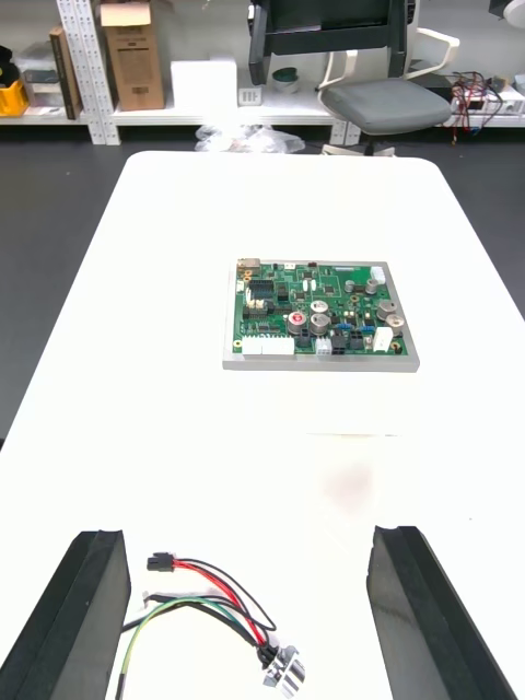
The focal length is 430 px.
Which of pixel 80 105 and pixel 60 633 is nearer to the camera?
pixel 60 633

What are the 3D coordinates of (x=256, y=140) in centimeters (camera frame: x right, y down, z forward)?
(-1.3, -112.1, 230.1)

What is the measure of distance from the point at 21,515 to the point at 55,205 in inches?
79.03

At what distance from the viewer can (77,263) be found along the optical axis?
70.68 inches

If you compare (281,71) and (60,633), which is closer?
(60,633)

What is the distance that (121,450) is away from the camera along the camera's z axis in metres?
0.508

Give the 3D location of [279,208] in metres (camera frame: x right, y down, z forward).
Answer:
(0.042, -0.288, 0.880)

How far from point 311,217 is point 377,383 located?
1.381 feet

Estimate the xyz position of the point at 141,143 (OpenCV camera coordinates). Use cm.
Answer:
(-70.4, -123.2, 256.3)

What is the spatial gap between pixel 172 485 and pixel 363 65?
2.173 m

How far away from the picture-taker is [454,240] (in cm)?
82.6

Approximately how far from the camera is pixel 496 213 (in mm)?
2163

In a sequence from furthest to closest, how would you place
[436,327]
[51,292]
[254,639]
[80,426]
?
[51,292]
[436,327]
[80,426]
[254,639]

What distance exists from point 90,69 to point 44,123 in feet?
1.418

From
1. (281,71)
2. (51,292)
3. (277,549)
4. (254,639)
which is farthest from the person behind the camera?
(281,71)

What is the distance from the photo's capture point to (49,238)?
6.251 ft

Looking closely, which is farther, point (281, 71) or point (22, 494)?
point (281, 71)

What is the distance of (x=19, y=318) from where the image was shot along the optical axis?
5.169ft

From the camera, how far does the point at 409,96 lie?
1960 millimetres

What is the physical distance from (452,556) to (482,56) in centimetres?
322.5

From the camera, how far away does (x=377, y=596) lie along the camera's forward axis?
4.64 inches

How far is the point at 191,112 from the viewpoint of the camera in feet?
7.945

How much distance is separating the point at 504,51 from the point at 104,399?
3.307m
